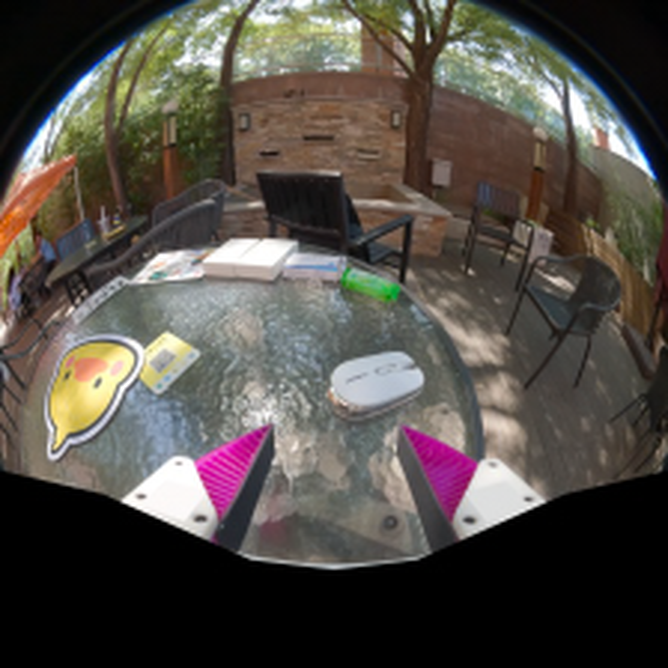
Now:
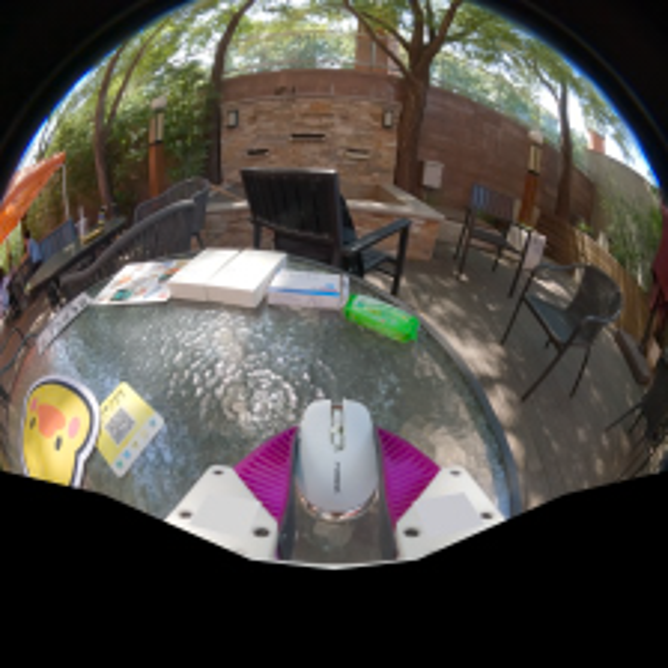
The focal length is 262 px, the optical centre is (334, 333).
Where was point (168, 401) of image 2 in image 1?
[204, 341]
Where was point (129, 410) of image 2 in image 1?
[171, 349]
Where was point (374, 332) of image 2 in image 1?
[363, 295]
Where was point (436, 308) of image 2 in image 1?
[443, 300]
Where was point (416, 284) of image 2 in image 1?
[424, 279]
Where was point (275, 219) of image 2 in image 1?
[289, 216]
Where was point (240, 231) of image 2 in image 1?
[254, 230]
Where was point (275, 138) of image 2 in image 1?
[287, 140]
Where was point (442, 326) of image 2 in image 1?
[448, 317]
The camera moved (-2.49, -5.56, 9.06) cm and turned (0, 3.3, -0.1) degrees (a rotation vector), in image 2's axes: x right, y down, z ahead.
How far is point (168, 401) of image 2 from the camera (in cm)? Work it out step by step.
In image 1: (204, 341)
Lens distortion: too large to triangulate
Estimated depth ≈ 20.9 cm
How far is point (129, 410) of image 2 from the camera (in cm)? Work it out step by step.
In image 1: (171, 349)
Lens distortion: too large to triangulate
Estimated depth ≈ 19.0 cm
